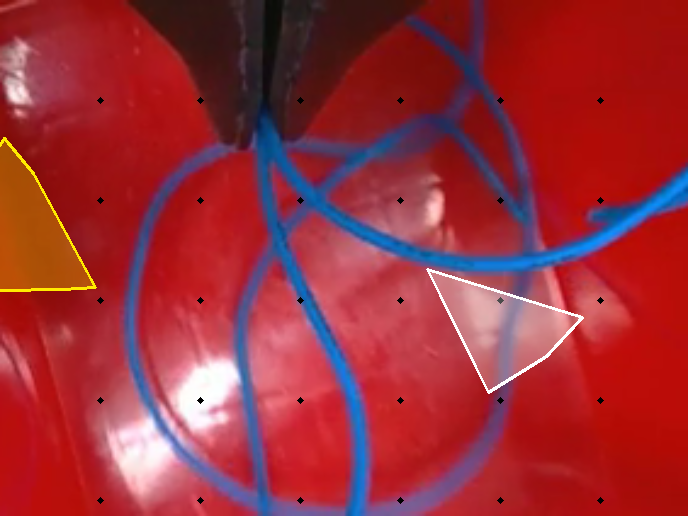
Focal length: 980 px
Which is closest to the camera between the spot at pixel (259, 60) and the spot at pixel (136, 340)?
The spot at pixel (259, 60)

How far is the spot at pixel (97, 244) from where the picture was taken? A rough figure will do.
18 centimeters

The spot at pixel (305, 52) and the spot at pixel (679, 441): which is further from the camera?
The spot at pixel (679, 441)

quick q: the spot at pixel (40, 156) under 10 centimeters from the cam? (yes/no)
No

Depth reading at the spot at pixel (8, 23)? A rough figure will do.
18 centimeters

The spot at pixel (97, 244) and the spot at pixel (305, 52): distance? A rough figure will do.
9 centimeters

